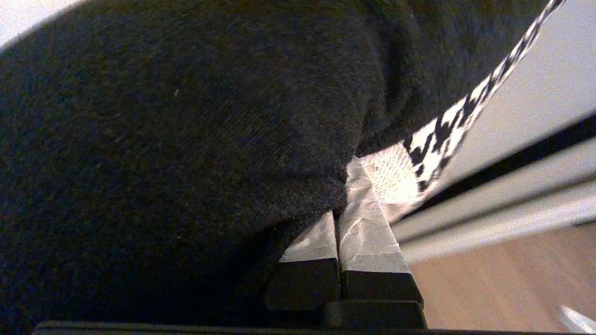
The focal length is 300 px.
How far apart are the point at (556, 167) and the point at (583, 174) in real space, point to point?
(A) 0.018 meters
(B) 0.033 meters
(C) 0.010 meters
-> (B)
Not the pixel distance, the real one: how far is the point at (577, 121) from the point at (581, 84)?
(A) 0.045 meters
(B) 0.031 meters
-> (A)
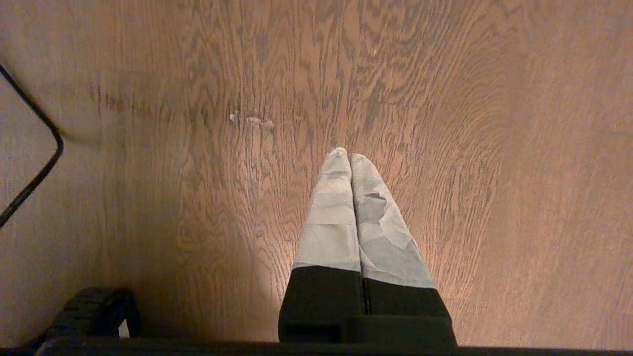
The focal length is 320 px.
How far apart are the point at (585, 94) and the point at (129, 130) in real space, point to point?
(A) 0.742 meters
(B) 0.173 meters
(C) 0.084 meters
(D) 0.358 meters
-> (A)
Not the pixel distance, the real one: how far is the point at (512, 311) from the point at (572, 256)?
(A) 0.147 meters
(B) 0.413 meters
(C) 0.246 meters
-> (A)
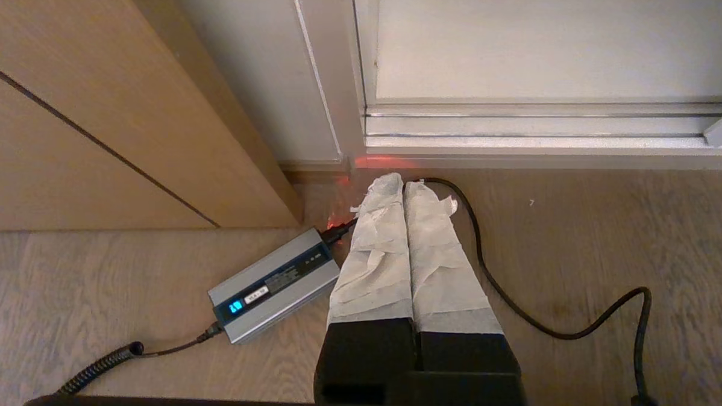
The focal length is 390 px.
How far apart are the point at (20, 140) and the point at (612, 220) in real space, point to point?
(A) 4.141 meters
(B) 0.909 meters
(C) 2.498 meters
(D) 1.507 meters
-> (B)
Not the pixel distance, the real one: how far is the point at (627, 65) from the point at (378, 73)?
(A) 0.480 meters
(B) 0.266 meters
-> (A)
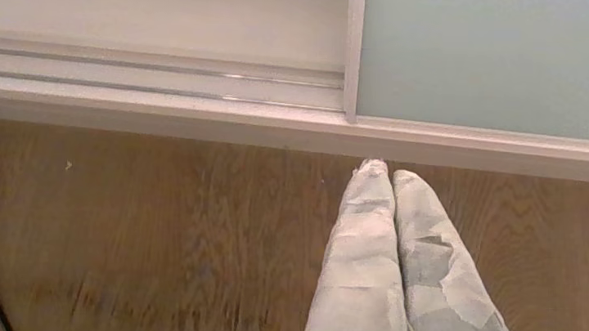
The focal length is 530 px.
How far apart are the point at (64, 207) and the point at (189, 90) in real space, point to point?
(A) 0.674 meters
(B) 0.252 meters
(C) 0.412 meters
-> (B)
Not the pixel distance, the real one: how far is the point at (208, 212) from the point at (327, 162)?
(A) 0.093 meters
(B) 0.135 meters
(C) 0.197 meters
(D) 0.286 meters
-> (C)
